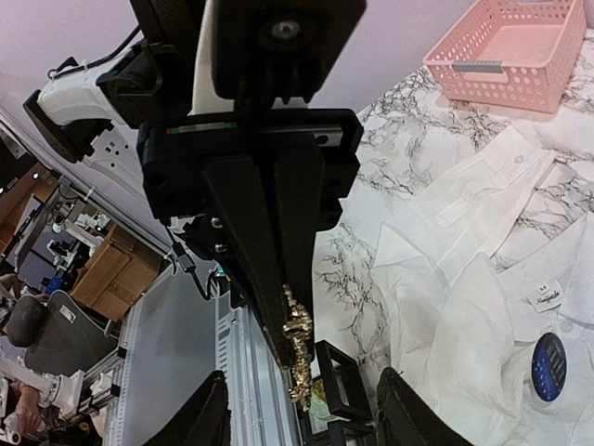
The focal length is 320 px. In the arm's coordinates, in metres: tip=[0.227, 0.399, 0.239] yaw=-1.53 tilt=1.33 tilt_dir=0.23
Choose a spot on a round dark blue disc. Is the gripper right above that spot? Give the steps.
Round dark blue disc: pixel (549, 360)
Where the gripper would land: (302, 385)
Offset right in the picture ≈ 0.086 m
Offset up in the picture ≈ 0.010 m
Picture right, in the arm's axes = (cos(yaw), sin(yaw)) = (cos(-1.53), sin(-1.53)) = (0.041, -0.999)
Picture up, in the arm's axes = (-sin(yaw), cos(yaw)) = (0.999, 0.041)
Move = offset right × picture right + offset up × picture up = 0.086 × (0.041, -0.999) + 0.010 × (0.999, 0.041) = (0.014, -0.086) m
Goal = tip + move = (0.227, 0.399) + (0.014, -0.086) = (0.241, 0.313) m
Length of the move = √(0.014² + (-0.086)²) = 0.087 m
Lined up (within 0.02 m)? 0.087 ≥ 0.02, so no
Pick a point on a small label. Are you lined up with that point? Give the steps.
Small label: pixel (548, 296)
Where the gripper would land: (302, 385)
Offset right in the picture ≈ 0.115 m
Offset up in the picture ≈ 0.077 m
Picture right, in the arm's axes = (cos(yaw), sin(yaw)) = (cos(-1.53), sin(-1.53)) = (0.041, -0.999)
Picture up, in the arm's axes = (-sin(yaw), cos(yaw)) = (0.999, 0.041)
Move = offset right × picture right + offset up × picture up = 0.115 × (0.041, -0.999) + 0.077 × (0.999, 0.041) = (0.082, -0.112) m
Goal = tip + move = (0.227, 0.399) + (0.082, -0.112) = (0.309, 0.287) m
Length of the move = √(0.082² + (-0.112)²) = 0.139 m
Lined up (within 0.02 m)? 0.139 ≥ 0.02, so no
